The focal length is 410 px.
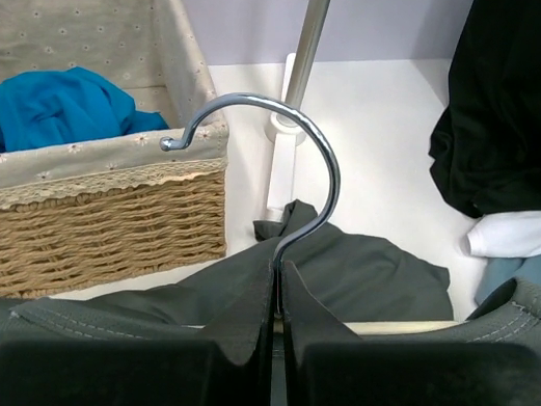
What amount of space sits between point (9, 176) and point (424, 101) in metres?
0.633

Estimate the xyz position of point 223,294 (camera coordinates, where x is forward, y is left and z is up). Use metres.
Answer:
(0.419, 0.048, -0.095)

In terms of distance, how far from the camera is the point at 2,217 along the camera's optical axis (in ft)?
1.053

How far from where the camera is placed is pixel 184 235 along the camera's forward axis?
40.7 cm

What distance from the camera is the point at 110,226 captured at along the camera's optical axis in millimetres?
369

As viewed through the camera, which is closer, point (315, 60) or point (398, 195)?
point (398, 195)

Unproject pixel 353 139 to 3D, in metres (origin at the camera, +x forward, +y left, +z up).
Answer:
(0.617, -0.127, 0.096)

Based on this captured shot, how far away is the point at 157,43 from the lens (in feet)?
1.894

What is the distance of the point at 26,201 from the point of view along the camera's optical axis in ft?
1.024

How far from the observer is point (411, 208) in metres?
0.536

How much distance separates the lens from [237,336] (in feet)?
0.263

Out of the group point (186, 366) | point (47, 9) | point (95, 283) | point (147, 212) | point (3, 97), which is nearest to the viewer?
point (186, 366)

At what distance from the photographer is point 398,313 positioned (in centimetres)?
42.5

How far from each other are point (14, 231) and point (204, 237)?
0.166 m

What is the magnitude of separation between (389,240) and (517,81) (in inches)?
12.16

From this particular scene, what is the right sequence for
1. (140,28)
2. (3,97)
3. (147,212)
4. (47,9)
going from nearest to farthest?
1. (147,212)
2. (3,97)
3. (47,9)
4. (140,28)

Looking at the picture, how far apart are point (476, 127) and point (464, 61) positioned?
0.114m

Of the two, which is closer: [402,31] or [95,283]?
[95,283]

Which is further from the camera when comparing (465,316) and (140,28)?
(140,28)

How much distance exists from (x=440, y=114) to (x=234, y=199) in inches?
15.88

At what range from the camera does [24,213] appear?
324 mm

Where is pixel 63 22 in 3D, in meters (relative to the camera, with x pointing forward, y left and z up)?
(0.542, 0.269, 0.235)

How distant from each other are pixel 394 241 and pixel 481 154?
8.53 inches
